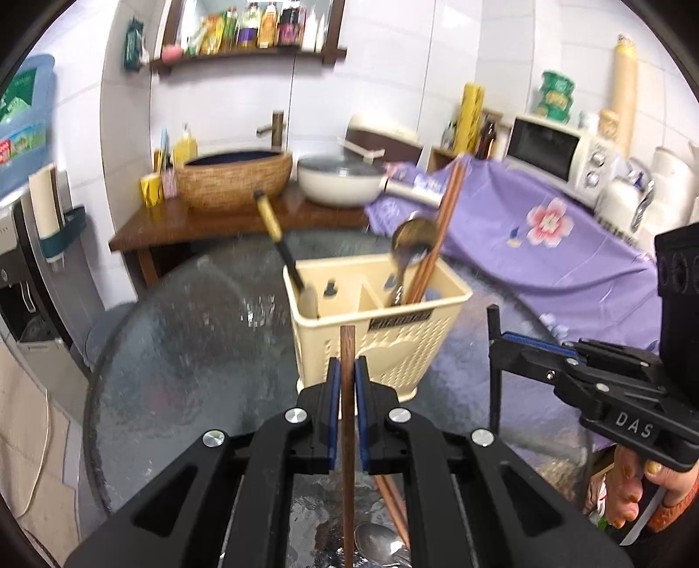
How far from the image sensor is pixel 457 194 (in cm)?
23.2

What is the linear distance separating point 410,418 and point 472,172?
1092 millimetres

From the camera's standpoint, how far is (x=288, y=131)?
0.932m

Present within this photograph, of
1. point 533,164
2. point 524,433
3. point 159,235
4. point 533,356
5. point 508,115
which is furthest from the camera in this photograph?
point 508,115

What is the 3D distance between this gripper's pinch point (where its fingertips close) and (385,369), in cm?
10.8

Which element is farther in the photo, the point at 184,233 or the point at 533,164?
the point at 533,164

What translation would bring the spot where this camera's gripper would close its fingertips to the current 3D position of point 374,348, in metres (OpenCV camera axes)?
(0.019, 0.005, 0.069)

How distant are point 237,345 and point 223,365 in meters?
0.038

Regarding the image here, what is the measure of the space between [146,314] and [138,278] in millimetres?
548

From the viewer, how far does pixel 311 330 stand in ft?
0.551

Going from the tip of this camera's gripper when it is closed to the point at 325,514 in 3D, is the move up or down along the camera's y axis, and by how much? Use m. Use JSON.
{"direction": "down", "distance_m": 0.166}

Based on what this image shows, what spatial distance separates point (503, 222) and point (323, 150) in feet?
2.553

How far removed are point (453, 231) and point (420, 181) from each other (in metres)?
0.191

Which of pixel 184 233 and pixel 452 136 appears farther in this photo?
pixel 452 136

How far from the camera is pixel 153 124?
0.690 metres

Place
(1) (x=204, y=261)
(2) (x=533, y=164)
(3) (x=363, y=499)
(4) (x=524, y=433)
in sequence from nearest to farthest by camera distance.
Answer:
1. (3) (x=363, y=499)
2. (4) (x=524, y=433)
3. (1) (x=204, y=261)
4. (2) (x=533, y=164)

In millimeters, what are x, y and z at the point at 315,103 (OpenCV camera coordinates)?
(-139, -788, 884)

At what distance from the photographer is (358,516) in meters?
0.184

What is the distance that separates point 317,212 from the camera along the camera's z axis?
743mm

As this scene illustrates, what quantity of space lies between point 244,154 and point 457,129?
3.058 feet

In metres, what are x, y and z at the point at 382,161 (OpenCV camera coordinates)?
(0.120, -0.488, 0.883)

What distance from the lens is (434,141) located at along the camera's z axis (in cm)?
113.1

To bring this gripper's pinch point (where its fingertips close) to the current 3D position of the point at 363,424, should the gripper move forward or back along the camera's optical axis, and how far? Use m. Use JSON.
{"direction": "back", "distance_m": 0.055}

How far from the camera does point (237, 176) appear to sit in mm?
610

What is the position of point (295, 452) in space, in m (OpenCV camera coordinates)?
(-0.016, 0.046, 0.068)

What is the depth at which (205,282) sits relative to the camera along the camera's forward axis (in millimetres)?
436

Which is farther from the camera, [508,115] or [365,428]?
[508,115]
